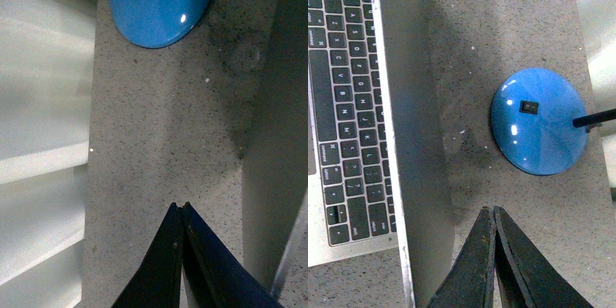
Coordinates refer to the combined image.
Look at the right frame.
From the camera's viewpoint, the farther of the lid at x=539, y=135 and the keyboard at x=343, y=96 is the lid.
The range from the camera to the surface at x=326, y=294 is 241 mm.
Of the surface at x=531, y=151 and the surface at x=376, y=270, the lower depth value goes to the surface at x=376, y=270.
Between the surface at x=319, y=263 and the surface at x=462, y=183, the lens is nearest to the surface at x=319, y=263.
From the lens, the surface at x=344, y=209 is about 248 mm away.
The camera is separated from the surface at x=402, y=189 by 92 mm.
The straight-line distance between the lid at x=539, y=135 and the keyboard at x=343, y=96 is 222 mm.
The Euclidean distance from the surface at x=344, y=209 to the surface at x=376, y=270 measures 70 mm.
